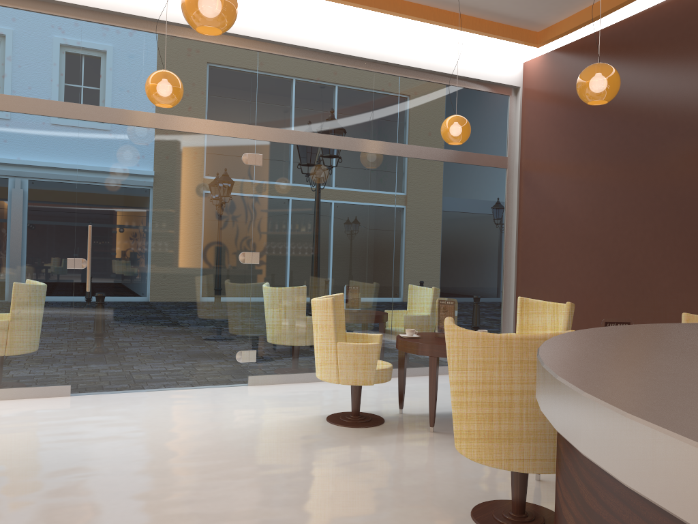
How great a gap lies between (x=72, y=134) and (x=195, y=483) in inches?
138

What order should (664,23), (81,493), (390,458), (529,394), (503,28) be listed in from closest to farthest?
(529,394)
(81,493)
(390,458)
(664,23)
(503,28)

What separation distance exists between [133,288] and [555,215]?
4581 millimetres

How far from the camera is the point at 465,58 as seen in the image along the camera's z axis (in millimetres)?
7076

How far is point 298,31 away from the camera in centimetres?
622

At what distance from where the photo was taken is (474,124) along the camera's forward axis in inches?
285

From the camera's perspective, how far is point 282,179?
20.6 ft

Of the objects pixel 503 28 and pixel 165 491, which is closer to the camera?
pixel 165 491

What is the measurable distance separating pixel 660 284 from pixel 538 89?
2834mm

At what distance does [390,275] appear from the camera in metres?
6.81

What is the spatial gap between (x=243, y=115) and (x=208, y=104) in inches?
14.3

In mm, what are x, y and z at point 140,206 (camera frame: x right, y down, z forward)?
(-1967, -523, 5690)

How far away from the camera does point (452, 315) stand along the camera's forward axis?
16.5 feet

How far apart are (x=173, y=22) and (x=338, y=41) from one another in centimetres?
170

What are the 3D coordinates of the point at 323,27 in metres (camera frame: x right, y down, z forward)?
(-0.27, -2.45, 6.33)

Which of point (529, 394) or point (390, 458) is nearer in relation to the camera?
point (529, 394)

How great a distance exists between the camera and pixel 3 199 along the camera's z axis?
17.2ft

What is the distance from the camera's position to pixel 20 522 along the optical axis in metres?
2.89

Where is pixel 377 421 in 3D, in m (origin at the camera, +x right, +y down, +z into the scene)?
(0.23, 1.29, 4.90)

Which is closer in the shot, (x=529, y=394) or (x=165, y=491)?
(x=529, y=394)

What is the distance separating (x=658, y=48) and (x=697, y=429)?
19.4 feet

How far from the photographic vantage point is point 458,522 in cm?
305

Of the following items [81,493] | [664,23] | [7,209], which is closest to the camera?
[81,493]
